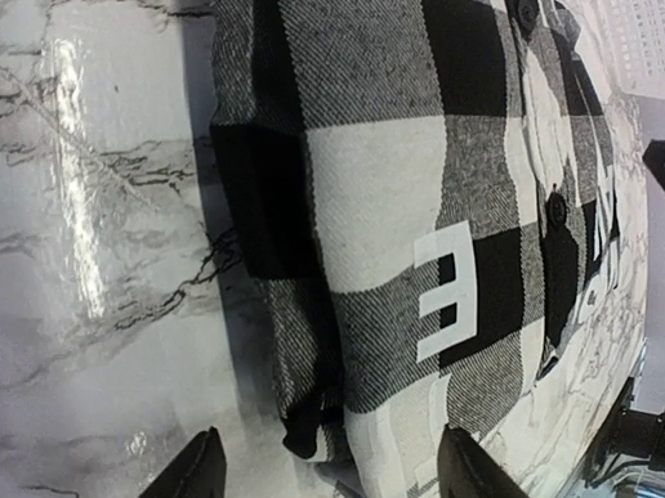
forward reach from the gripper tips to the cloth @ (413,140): 0.037 metres
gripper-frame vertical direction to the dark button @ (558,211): up
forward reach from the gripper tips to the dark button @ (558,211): 0.069 metres
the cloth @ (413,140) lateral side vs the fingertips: right
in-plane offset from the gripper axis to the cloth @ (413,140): right: 0.019 metres, up: 0.064 metres
